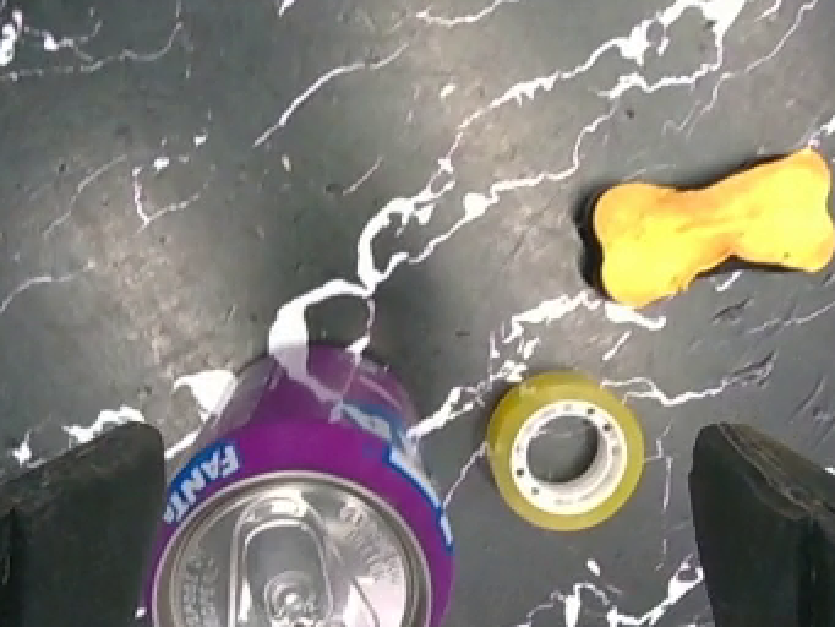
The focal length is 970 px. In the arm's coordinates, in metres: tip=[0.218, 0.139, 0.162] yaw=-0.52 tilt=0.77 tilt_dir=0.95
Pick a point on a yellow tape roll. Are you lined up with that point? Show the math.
Yellow tape roll: pixel (569, 505)
Spot straight below the gripper: (393, 329)
Error right in the picture ≈ 0.054 m
Error up in the picture ≈ -0.053 m
Picture right, in the arm's axes = (cos(yaw), sin(yaw)) = (cos(-0.52), sin(-0.52)) = (0.868, -0.497)
Picture up, in the arm's axes = (-sin(yaw), cos(yaw)) = (0.497, 0.868)
Move = error right × picture right + error up × picture up = 0.054 × (0.868, -0.497) + (-0.053) × (0.497, 0.868) = (0.021, -0.073) m
New position = tip + move = (0.218, 0.139) + (0.021, -0.073) = (0.239, 0.066) m
Length of the move = √(0.021² + (-0.073)²) = 0.076 m
Lined up (within 0.02 m)? 0.076 ≥ 0.02, so no
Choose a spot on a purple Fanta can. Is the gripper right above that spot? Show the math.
Purple Fanta can: pixel (302, 576)
Spot straight below the gripper: (393, 329)
Error right in the picture ≈ -0.021 m
Error up in the picture ≈ -0.035 m
Picture right, in the arm's axes = (cos(yaw), sin(yaw)) = (cos(-0.52), sin(-0.52)) = (0.868, -0.497)
Picture up, in the arm's axes = (-sin(yaw), cos(yaw)) = (0.497, 0.868)
Move = error right × picture right + error up × picture up = -0.021 × (0.868, -0.497) + (-0.035) × (0.497, 0.868) = (-0.036, -0.020) m
New position = tip + move = (0.218, 0.139) + (-0.036, -0.020) = (0.182, 0.119) m
Length of the move = √((-0.036)² + (-0.020)²) = 0.041 m
Lined up (within 0.02 m)? 0.041 ≥ 0.02, so no
